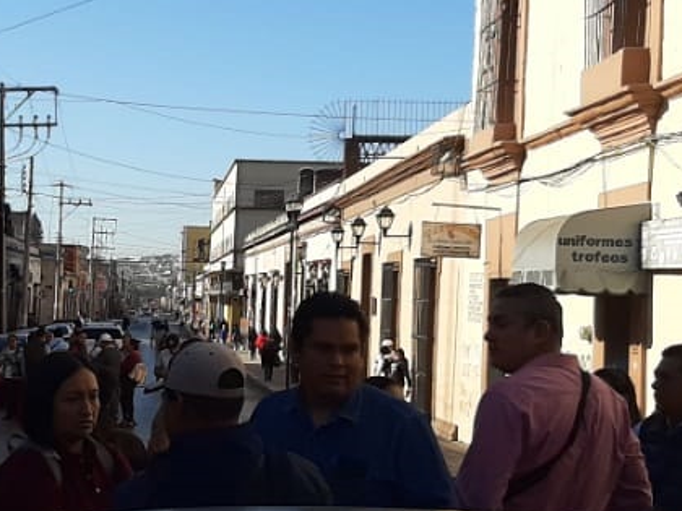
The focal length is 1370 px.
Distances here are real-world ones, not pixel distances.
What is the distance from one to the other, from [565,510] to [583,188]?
10395mm

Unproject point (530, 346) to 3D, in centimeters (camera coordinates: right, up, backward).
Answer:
(61, -30, -467)

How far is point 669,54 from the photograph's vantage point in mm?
12470

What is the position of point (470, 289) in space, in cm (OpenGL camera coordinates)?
(165, -46, -1864)

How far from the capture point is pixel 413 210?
2270cm

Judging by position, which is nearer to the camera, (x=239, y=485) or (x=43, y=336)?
(x=239, y=485)

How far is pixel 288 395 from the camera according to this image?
4.32 m

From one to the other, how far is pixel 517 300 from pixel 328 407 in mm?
864

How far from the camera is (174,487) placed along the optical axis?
344 centimetres

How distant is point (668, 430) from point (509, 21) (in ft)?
41.7

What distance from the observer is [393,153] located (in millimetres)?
27736

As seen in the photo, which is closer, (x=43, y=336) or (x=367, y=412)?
(x=367, y=412)

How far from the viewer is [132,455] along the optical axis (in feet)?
17.0

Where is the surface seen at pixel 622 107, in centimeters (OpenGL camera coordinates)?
(249, 133, -1306)

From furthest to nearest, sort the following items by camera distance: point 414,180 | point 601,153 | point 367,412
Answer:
point 414,180
point 601,153
point 367,412

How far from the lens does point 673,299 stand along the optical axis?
1239 cm

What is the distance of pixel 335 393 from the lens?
422 cm

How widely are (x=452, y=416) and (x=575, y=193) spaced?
5.19m

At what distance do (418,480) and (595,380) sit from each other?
0.91 m

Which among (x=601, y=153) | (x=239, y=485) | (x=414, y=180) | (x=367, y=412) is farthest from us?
(x=414, y=180)

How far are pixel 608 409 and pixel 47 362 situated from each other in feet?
5.90

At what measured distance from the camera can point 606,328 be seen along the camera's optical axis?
1413 centimetres

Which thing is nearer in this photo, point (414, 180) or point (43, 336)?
point (43, 336)
